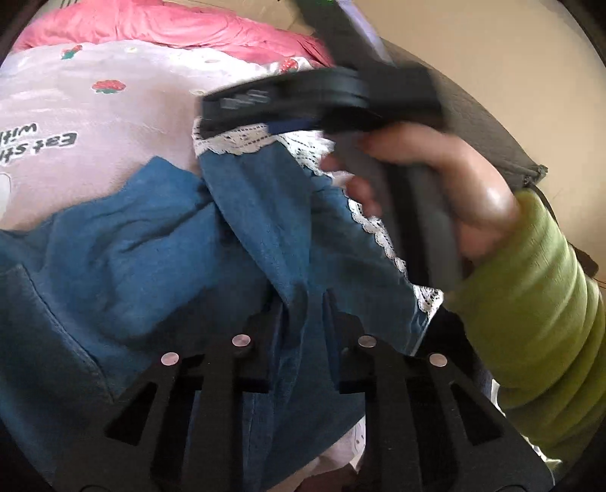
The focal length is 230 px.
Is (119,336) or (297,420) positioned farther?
(297,420)

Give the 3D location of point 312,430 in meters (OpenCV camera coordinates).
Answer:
(0.006, 0.111, 0.104)

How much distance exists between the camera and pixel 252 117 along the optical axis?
0.335ft

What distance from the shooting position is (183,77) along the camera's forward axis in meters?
0.30

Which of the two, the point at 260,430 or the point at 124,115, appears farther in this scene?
the point at 124,115

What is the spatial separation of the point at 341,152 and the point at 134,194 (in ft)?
0.46

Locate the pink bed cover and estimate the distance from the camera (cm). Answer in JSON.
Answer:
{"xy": [125, 114], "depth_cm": 17.7}

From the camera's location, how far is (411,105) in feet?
0.27

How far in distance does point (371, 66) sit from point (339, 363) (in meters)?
0.12

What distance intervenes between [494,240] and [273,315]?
13.6cm

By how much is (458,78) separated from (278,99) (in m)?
1.86

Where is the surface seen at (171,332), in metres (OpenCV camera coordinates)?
(-0.064, 0.044, 0.095)

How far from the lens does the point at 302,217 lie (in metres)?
0.19

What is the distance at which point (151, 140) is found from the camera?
181mm

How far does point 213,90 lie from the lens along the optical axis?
32.2 centimetres

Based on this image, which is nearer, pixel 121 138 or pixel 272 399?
pixel 272 399

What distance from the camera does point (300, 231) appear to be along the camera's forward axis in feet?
0.58

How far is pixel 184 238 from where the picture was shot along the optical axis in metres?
0.12
